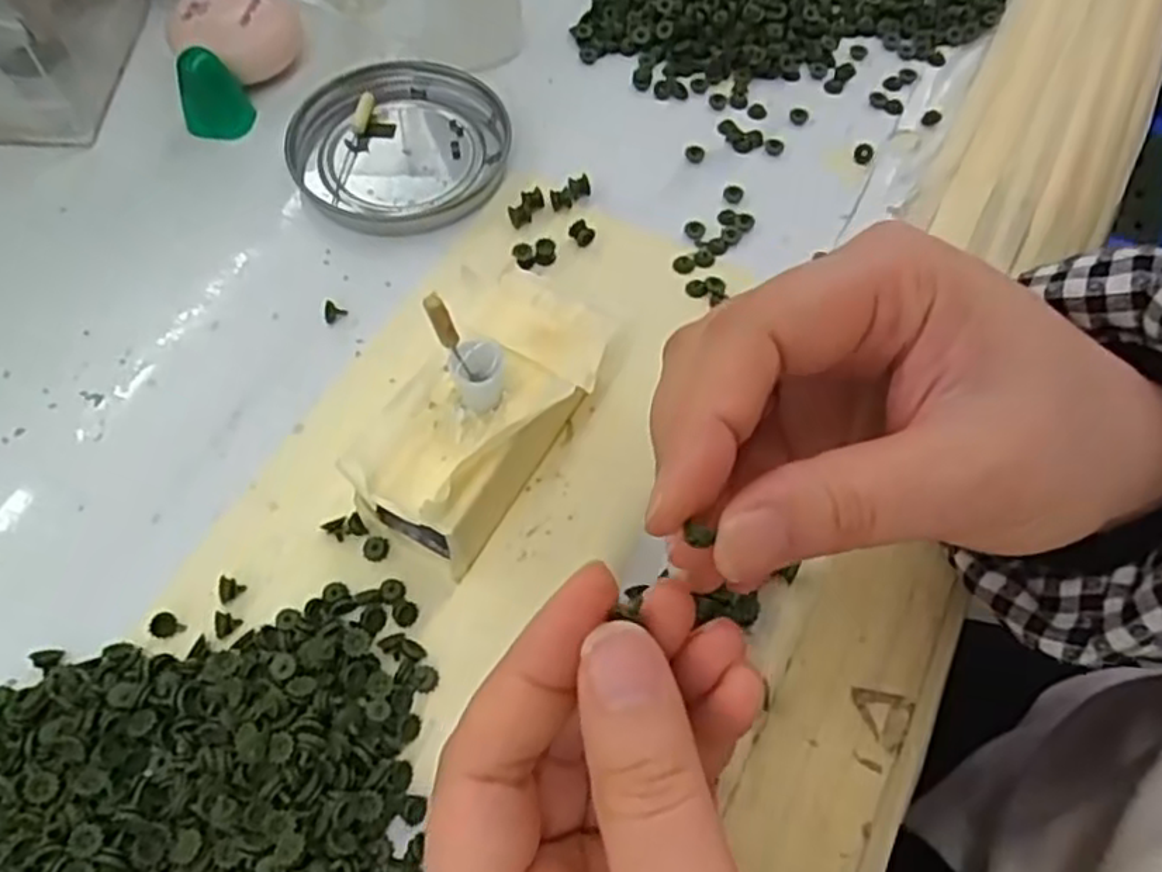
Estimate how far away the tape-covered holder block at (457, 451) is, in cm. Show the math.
Endpoints: (546, 286), (376, 532)
Real span ≈ 8.6 cm
Span in pixels = sqrt((546 - 376)^2 + (532 - 286)^2) = 299 px
Focal length ≈ 880 px
Depth = focal length * real span / span in pixels = 880 * 8.6 / 299 = 25.3 cm
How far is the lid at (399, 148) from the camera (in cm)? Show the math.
Endpoints: (283, 147), (511, 147)
Real span ≈ 8.3 cm
Span in pixels = 511 - 283 = 228 px
Depth = focal length * real span / span in pixels = 880 * 8.3 / 228 = 32.0 cm
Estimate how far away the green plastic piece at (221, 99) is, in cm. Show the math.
Endpoints: (204, 47), (204, 139)
Real span ≈ 3.3 cm
Span in pixels = 139 - 47 = 92 px
Depth = focal length * real span / span in pixels = 880 * 3.3 / 92 = 31.6 cm
